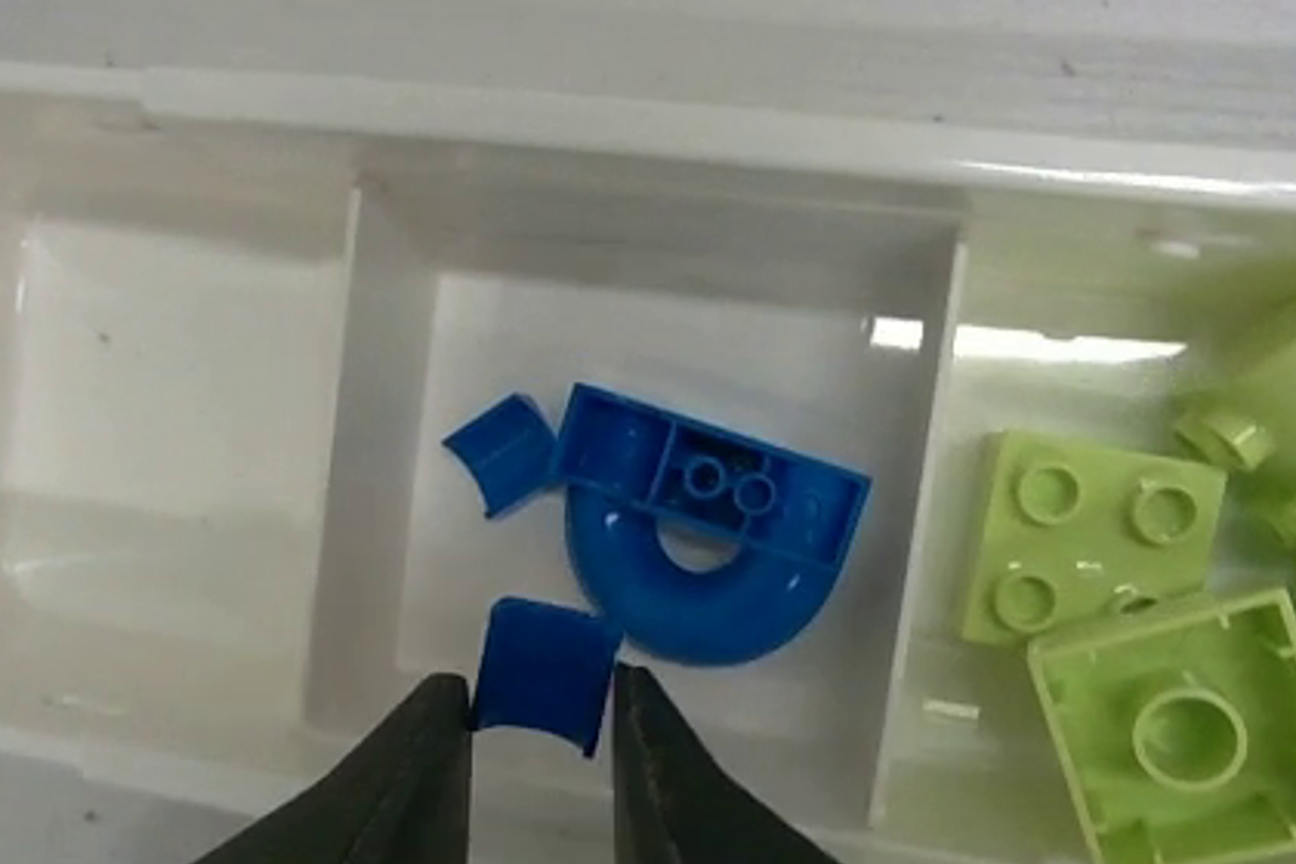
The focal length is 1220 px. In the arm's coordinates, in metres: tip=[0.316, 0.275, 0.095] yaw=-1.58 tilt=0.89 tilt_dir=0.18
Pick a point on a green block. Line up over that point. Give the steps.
Green block: pixel (1183, 708)
Spot straight below the gripper: (540, 697)
Error right in the image: about 0.078 m
Error up in the image: about -0.003 m
Image right, in the arm's axes = (cos(yaw), sin(yaw)) = (cos(-1.58), sin(-1.58)) = (-0.009, -1.000)
Image up, in the arm's axes = (-sin(yaw), cos(yaw)) = (1.000, -0.009)
Move = error right * image right + error up * image up = 0.078 * (-0.009, -1.000) + (-0.003) * (1.000, -0.009) = (-0.004, -0.078) m
New position = tip + move = (0.316, 0.275) + (-0.004, -0.078) = (0.312, 0.197) m
Distance to move = sqrt((-0.004)^2 + (-0.078)^2) = 0.078 m
Lined up before moving (within 0.02 m)? 0.078 >= 0.02, so no
